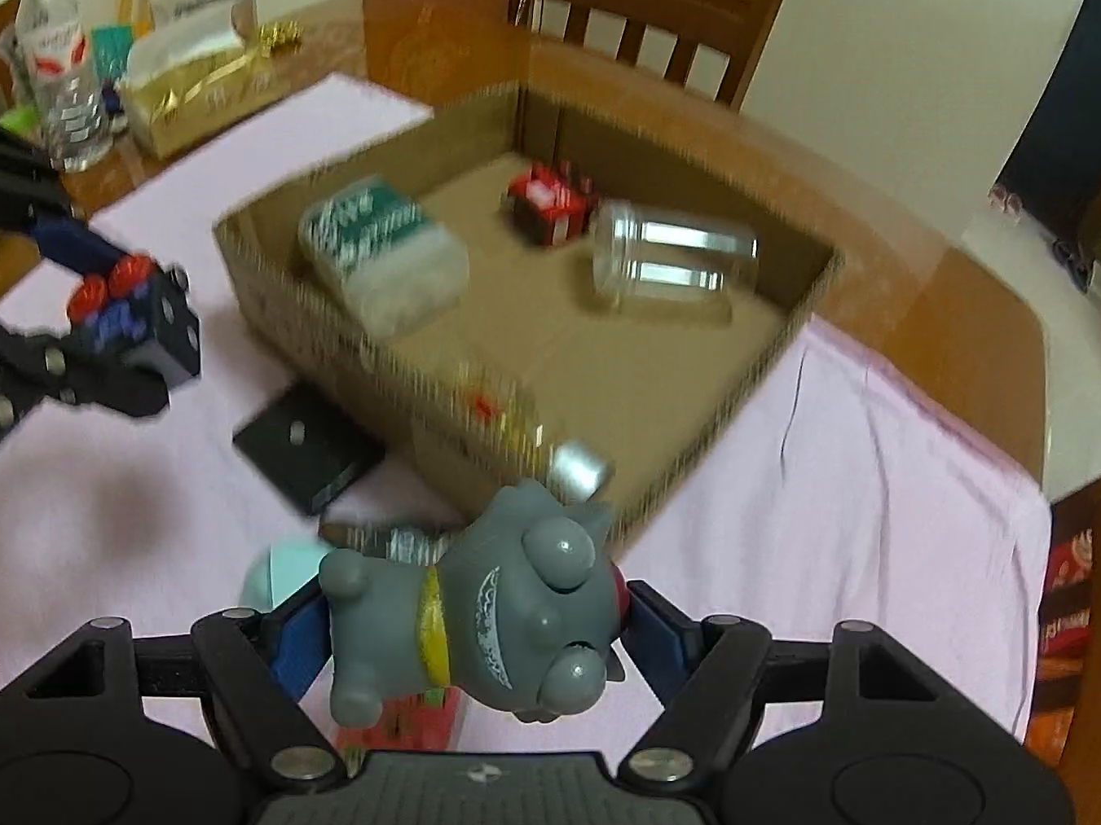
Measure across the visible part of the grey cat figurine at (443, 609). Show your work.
True span ≈ 5.7 cm
Opposite edges: (331, 621), (617, 593)
Span in the image = sqrt((617 - 331)^2 + (621 - 593)^2) = 287 px
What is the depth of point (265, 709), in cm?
6.6
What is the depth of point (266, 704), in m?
0.07
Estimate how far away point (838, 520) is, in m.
0.28
